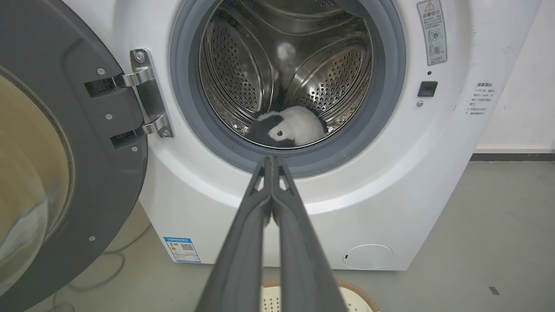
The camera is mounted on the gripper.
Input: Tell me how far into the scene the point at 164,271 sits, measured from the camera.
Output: About 581 mm
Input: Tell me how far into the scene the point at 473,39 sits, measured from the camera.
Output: About 247 mm
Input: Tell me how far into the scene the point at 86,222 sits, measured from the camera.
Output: About 300 mm
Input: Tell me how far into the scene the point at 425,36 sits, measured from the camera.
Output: About 267 mm
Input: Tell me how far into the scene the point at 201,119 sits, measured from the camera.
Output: About 355 mm
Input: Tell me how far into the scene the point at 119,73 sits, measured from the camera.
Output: About 276 mm
